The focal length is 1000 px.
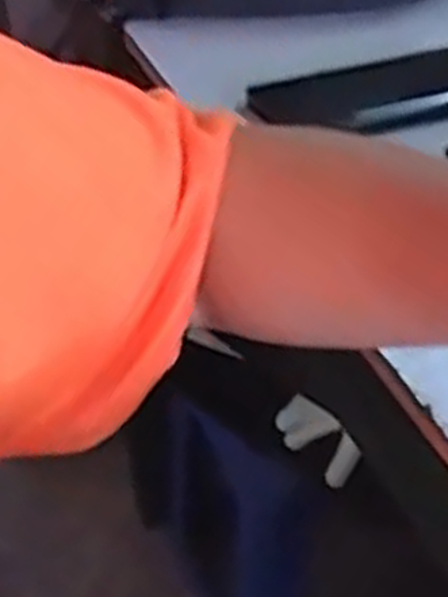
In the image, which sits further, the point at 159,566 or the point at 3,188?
the point at 159,566

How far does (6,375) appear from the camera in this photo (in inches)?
12.62

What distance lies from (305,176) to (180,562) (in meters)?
1.016

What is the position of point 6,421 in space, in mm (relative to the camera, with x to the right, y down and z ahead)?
(-76, 43, 356)

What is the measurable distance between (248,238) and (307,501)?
1.963 feet

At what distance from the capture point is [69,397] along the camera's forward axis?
0.349 metres

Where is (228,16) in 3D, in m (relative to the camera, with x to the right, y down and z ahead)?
(0.004, -0.205, 0.754)

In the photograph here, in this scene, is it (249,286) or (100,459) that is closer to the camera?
(249,286)

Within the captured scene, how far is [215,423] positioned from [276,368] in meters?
0.182

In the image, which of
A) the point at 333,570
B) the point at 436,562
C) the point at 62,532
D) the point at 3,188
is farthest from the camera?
the point at 62,532

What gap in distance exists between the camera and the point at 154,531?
127.4cm

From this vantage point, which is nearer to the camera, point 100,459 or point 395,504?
point 395,504

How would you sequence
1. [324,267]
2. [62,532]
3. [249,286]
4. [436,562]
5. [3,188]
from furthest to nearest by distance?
[62,532], [436,562], [249,286], [324,267], [3,188]

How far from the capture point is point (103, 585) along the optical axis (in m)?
1.201

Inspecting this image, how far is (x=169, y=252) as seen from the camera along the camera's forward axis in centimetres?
33.2

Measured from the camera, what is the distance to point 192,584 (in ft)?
4.135

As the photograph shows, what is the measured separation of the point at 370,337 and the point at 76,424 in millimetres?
120

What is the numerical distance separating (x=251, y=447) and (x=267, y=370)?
14.0 cm

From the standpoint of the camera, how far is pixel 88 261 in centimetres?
30.4

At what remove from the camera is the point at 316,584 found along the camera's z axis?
0.930 m

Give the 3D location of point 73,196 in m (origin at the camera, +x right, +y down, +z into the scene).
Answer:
(-0.043, -0.029, 0.297)

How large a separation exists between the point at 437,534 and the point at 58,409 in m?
0.498

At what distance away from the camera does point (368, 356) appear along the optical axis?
0.417 meters
